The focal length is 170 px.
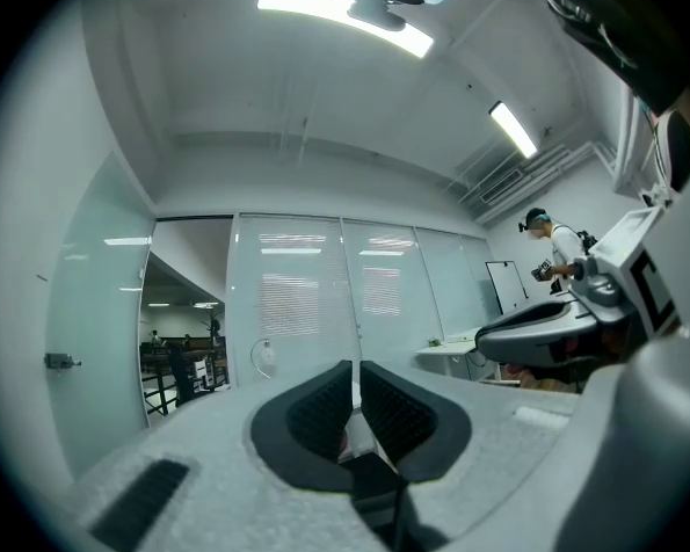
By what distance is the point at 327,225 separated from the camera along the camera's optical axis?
180.7cm

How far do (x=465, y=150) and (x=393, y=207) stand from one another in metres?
1.500

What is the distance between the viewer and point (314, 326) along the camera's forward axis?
1.456 meters

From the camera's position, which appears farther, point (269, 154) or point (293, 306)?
point (269, 154)

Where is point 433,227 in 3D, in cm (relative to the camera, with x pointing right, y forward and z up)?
(127.9, 232.5, 71.0)

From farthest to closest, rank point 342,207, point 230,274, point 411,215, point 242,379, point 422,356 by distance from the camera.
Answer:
point 411,215 → point 342,207 → point 422,356 → point 230,274 → point 242,379

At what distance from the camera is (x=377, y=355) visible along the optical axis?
1531mm

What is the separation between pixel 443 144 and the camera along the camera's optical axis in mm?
1880

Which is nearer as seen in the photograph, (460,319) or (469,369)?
(469,369)

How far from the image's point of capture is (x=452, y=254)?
7.645ft

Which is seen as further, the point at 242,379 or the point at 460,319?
the point at 460,319

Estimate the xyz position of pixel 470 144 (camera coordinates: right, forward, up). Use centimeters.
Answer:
(178.1, 181.8, 192.9)

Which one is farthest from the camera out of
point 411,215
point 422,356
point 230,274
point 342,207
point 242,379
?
point 411,215

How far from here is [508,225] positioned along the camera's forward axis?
249.9 cm

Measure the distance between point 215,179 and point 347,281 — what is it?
1.827 metres

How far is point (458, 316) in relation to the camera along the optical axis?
6.578ft

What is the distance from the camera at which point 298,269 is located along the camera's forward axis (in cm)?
157.2

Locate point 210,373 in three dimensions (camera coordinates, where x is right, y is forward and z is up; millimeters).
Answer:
(-2439, 2490, -1745)

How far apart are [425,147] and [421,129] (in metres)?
0.310

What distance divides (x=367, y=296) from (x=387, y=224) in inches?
38.43

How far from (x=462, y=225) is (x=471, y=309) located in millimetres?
1490

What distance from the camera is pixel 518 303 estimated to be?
7.192ft

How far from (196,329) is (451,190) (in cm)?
545.0
